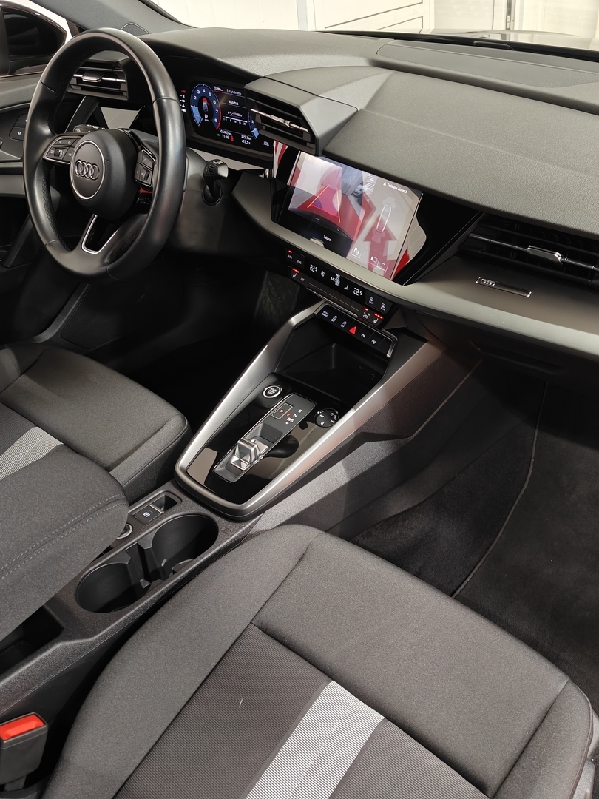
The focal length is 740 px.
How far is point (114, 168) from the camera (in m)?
1.081
